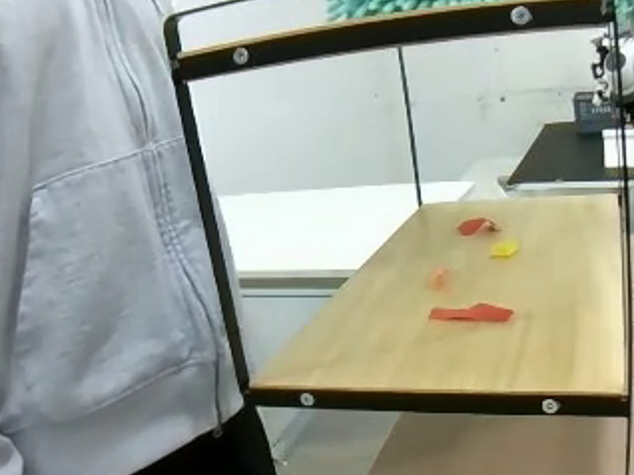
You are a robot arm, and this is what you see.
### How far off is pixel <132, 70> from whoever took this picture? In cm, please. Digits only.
60.4

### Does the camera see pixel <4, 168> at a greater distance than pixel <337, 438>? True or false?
true

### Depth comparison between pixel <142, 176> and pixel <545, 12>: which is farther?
pixel <142, 176>

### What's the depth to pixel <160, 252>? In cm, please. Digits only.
60.7

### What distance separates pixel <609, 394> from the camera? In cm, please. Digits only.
31.4

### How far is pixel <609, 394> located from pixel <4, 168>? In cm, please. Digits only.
42.8

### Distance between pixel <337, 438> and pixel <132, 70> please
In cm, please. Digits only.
36.6

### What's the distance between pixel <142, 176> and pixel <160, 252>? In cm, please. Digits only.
6.6

